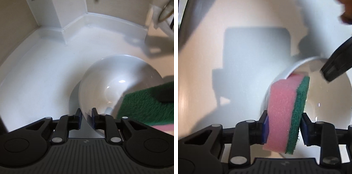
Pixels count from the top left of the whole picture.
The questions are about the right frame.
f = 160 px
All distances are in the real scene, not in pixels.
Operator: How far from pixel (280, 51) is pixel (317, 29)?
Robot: 9.6 centimetres
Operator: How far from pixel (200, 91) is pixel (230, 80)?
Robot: 4.8 centimetres
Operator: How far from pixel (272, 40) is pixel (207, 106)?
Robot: 14.7 centimetres
